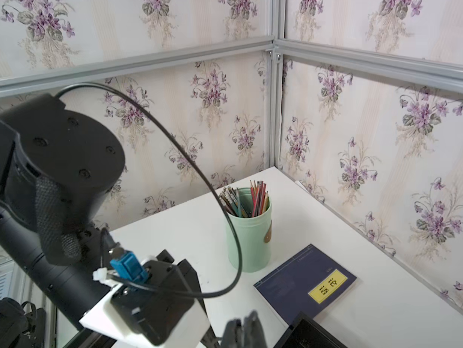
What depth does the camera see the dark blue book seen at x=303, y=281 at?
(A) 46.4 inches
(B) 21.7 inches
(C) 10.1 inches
(B) 21.7 inches
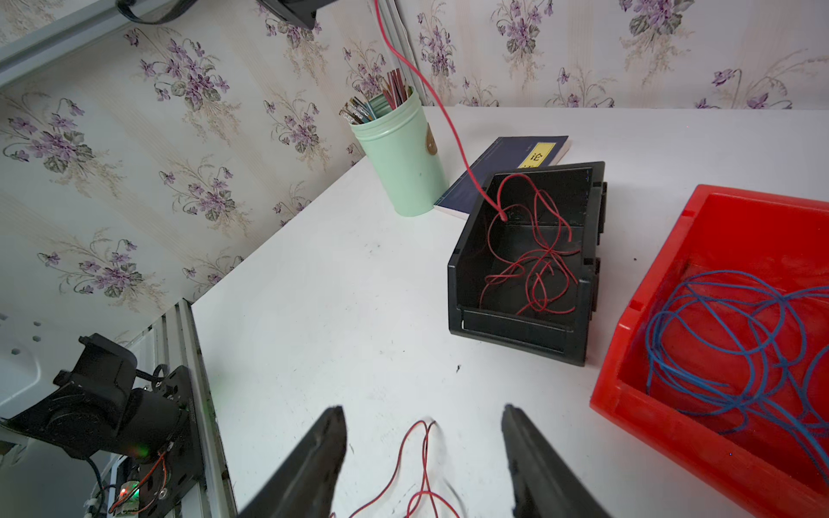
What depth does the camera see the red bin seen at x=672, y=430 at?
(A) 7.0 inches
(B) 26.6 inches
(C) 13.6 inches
(A) 7.0 inches
